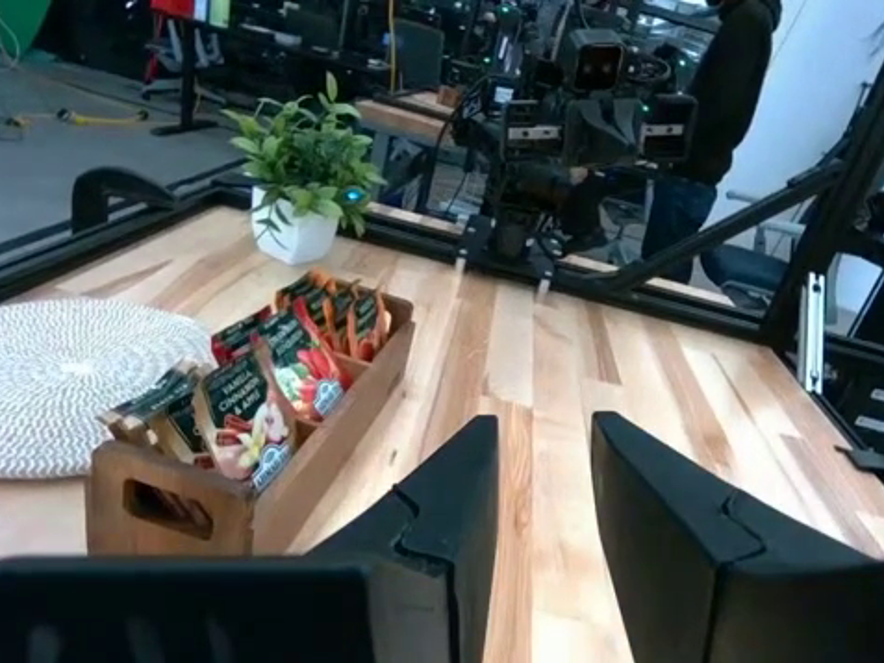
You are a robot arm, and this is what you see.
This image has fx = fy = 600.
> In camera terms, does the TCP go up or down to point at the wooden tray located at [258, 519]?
Down
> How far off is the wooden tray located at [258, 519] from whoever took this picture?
About 25.5 cm
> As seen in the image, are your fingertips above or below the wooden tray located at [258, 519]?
Above
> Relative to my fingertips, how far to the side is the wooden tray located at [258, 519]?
Left: 11.2 cm
